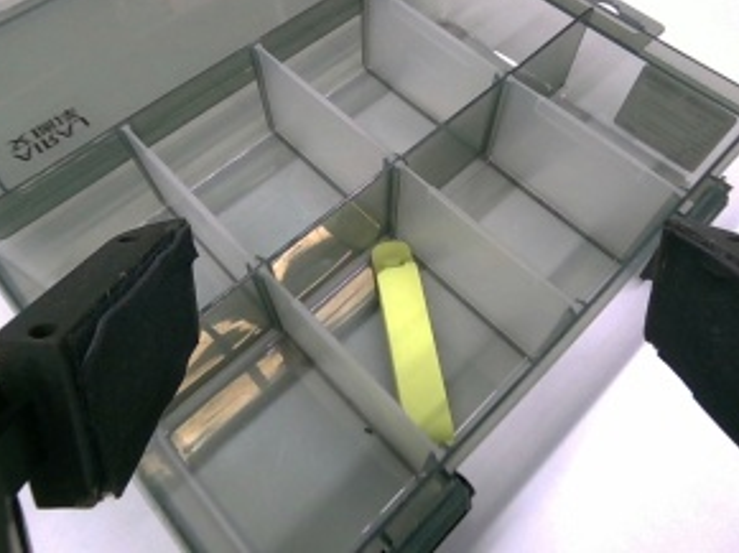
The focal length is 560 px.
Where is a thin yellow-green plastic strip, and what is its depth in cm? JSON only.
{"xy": [416, 365], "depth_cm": 16.0}
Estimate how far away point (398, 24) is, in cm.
19.0
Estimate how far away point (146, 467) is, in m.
0.152
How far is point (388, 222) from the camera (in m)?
0.180
